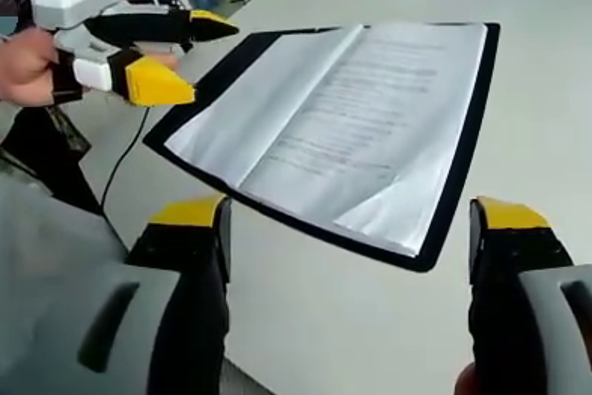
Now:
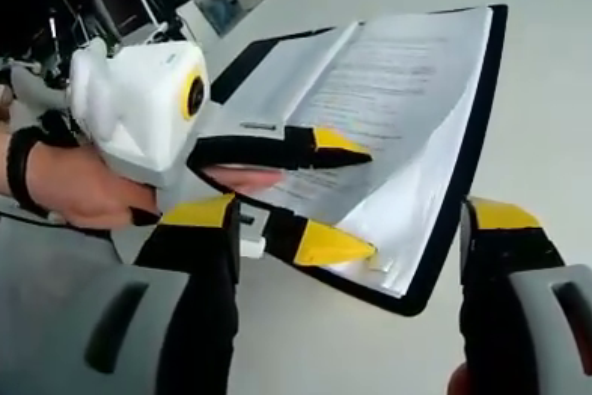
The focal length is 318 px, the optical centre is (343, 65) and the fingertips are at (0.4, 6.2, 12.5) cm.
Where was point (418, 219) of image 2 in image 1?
[423, 195]
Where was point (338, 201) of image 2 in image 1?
[349, 180]
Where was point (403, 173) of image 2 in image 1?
[409, 157]
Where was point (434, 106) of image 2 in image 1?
[437, 102]
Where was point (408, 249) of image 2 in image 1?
[414, 220]
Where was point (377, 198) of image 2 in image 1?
[384, 180]
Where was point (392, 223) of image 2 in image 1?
[398, 203]
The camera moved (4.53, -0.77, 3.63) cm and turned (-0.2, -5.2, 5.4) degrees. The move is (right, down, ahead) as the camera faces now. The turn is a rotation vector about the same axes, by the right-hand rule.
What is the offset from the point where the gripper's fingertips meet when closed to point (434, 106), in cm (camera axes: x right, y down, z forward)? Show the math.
Same point in image 1: (437, 102)
Lens distortion: small
Without the rotation = (437, 102) rotated by (0.2, 5.2, -5.4) degrees = (472, 91)
Disparity in x = 472 - 434 = 38 px
Pixels from centre = 472 - 343 = 129 px
Depth = (focal length * move right - pixels from centre * move ahead) / disparity = (318 * 4.53 - 129 * 3.63) / 38 = (1440.54 - 468.27) / 38 = 972.27 / 38 = 25.6 cm
Right of the camera: about 7.5 cm
Down from the camera: about 3.4 cm
From the fingertips = (right, down, depth) - fingertips = (7.5, 3.4, 25.6) - (0.4, 6.2, 12.5) = (7.1, -2.8, 13.1) cm
Between the fingers? no
